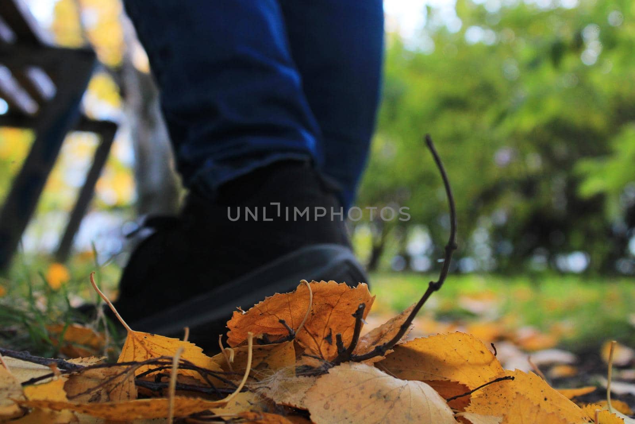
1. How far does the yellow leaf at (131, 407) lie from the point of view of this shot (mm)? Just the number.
295
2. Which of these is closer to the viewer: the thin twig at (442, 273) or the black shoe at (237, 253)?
thin twig
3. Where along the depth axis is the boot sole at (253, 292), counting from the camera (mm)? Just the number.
528
